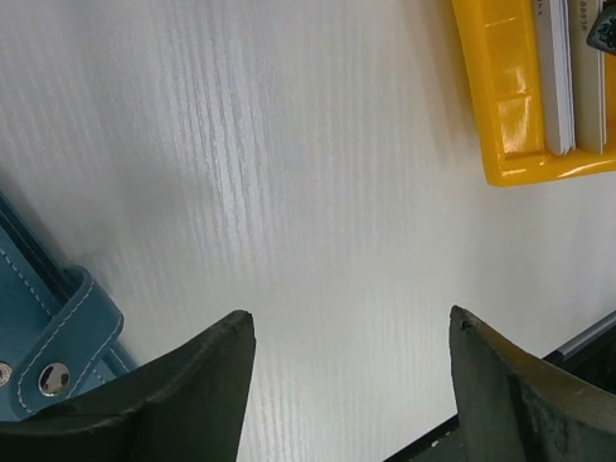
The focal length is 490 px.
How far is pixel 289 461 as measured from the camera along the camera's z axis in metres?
0.257

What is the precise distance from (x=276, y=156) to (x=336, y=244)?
0.177 ft

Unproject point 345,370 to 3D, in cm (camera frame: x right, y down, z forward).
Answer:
(2.0, 7.5, 26.0)

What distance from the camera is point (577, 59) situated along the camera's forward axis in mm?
206

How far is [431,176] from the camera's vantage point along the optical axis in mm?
252

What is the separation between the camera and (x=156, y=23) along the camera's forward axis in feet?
0.544

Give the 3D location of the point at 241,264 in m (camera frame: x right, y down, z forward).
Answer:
(-0.028, 0.014, 0.208)

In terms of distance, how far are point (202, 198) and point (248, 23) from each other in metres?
0.065

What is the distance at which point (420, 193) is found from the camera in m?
0.251

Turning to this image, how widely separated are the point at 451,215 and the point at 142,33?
0.177 meters

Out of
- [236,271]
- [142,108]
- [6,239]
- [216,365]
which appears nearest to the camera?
[216,365]

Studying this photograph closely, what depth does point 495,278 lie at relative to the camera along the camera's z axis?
31.0 centimetres

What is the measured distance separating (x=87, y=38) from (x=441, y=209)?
0.181m

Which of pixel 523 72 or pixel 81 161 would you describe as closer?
pixel 81 161

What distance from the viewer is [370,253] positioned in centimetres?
24.5

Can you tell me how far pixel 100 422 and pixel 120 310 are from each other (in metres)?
0.126

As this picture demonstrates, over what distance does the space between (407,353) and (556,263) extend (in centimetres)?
14.6

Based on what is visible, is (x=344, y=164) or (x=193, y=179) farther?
(x=344, y=164)

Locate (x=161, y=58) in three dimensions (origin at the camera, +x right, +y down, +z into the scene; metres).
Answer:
(-0.048, -0.057, 0.170)

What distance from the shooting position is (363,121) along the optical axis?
21.9cm

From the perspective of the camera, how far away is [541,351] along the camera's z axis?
0.377m

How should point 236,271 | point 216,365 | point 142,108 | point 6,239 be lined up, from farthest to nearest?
1. point 236,271
2. point 142,108
3. point 6,239
4. point 216,365
